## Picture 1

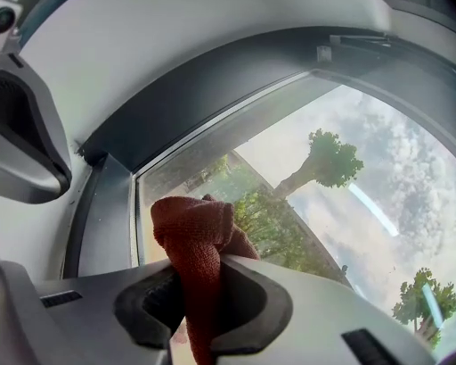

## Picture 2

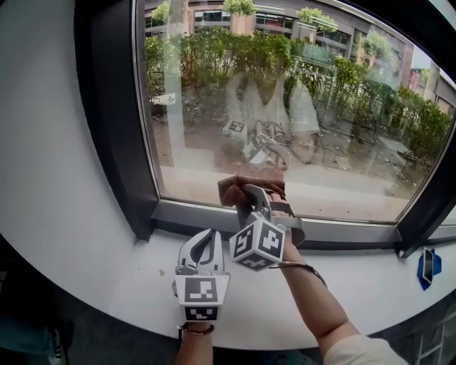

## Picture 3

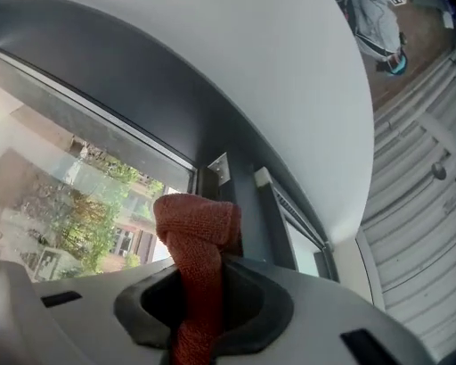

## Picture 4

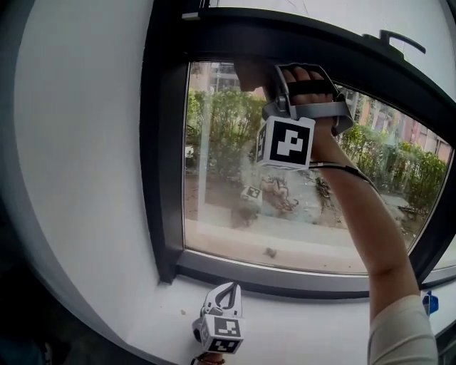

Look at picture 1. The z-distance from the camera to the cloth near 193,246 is 77 mm.
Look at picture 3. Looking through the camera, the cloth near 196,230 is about 81 mm away.
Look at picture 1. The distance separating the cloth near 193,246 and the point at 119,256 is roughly 127 mm.
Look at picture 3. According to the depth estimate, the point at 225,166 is 222 mm from the camera.
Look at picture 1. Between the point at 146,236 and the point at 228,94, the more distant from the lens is the point at 228,94.
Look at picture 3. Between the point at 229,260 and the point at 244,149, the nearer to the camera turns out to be the point at 229,260.
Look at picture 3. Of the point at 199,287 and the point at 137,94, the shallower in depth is the point at 199,287.
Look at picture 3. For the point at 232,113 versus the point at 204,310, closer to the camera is the point at 204,310.
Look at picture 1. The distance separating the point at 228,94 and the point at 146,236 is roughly 310 mm.
